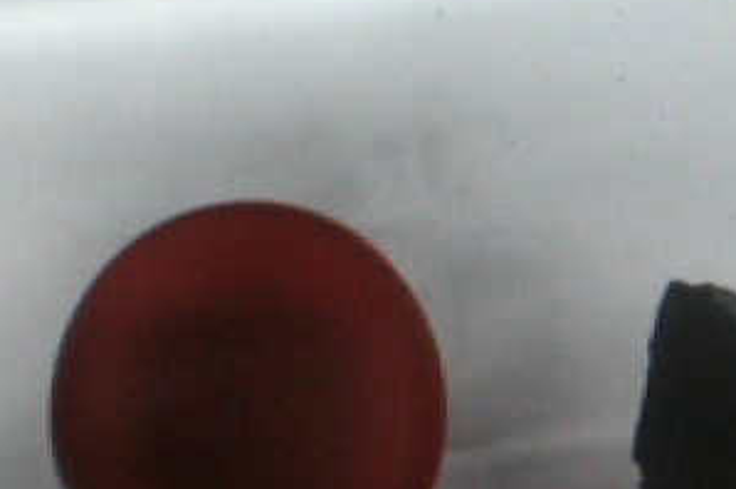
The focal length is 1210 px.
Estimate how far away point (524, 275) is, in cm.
19.4
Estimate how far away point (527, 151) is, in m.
0.199
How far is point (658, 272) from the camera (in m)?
0.194
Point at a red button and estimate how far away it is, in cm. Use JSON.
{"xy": [253, 398], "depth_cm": 11.6}
